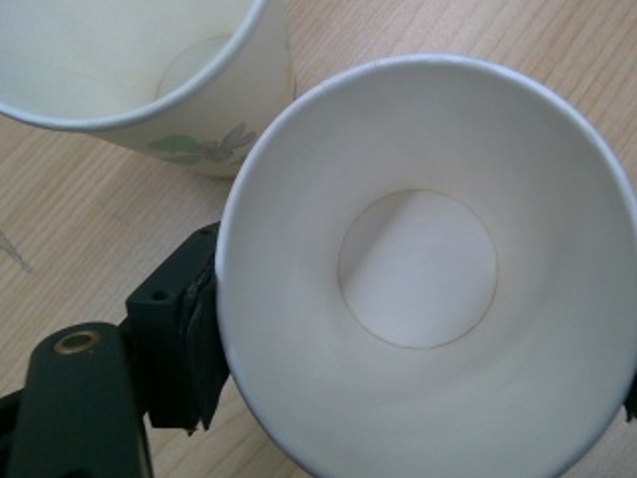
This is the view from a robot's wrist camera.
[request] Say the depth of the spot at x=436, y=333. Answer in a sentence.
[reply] From the look of it, the spot at x=436, y=333 is 12.5 cm from the camera.
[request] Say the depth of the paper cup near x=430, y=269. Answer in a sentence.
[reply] From the look of it, the paper cup near x=430, y=269 is 12.9 cm from the camera.
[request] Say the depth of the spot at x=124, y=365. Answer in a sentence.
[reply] From the look of it, the spot at x=124, y=365 is 6.4 cm from the camera.
